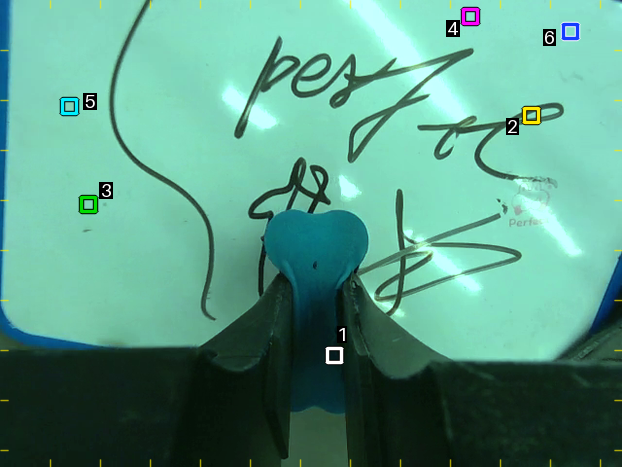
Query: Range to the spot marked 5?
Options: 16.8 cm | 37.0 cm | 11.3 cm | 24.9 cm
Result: 16.8 cm
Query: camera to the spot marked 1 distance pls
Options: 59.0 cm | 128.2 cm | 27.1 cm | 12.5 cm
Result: 12.5 cm
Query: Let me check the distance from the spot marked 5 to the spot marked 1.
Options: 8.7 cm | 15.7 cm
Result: 15.7 cm
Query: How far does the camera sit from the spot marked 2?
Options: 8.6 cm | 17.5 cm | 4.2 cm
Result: 17.5 cm
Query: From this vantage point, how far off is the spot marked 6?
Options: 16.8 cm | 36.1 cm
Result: 16.8 cm
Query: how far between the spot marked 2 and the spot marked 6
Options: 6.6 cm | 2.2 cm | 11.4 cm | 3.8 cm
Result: 3.8 cm
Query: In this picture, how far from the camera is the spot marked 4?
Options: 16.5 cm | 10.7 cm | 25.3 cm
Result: 16.5 cm
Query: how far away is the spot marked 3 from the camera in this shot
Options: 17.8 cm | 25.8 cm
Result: 17.8 cm
